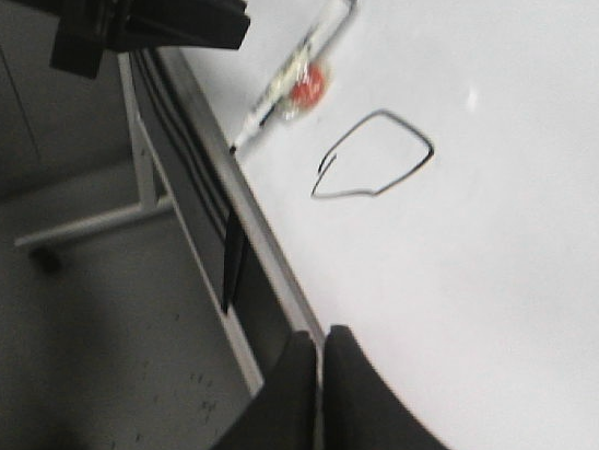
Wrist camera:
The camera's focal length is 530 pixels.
### i need the depth for pixel (373, 339)
13.2 inches

### Between pixel (176, 356) and pixel (192, 70), which is at greater depth?
Pixel (176, 356)

### What's the distance to pixel (454, 439) from the camera position?
11.7 inches

### Pixel (176, 356) to pixel (454, 439), how far?
40.7 inches

### For this image, determine the depth of pixel (272, 34).
16.3 inches

